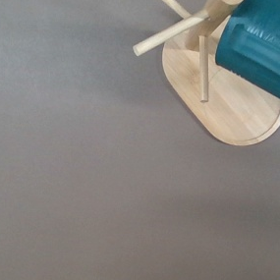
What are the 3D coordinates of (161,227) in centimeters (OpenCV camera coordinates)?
(3.6, 14.4, 61.6)

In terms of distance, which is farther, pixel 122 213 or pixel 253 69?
pixel 122 213

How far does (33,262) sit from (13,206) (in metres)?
0.10

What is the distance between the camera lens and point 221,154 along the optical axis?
1.977ft

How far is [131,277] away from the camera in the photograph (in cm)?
62.5

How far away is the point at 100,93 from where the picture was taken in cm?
59.7

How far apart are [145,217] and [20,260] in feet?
0.72

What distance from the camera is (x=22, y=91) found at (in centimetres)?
59.8

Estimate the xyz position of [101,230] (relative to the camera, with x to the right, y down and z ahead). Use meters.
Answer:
(-0.063, 0.149, 0.618)

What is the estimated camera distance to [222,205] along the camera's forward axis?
61.1 centimetres

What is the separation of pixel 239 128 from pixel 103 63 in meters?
0.23

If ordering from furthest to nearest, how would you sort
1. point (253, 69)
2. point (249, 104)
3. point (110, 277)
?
1. point (110, 277)
2. point (249, 104)
3. point (253, 69)

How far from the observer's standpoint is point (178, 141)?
602 millimetres

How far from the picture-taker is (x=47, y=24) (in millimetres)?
588

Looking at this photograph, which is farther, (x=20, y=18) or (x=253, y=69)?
(x=20, y=18)

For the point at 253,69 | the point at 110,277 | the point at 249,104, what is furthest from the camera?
the point at 110,277

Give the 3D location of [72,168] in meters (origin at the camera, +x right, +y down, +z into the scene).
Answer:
(-0.108, 0.046, 0.609)

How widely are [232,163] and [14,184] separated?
35.1cm

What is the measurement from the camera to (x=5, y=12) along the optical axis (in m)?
0.59

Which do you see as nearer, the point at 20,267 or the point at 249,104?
the point at 249,104

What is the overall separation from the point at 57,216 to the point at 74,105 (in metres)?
0.18

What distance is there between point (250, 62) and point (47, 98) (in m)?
0.36

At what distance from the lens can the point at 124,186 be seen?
610mm
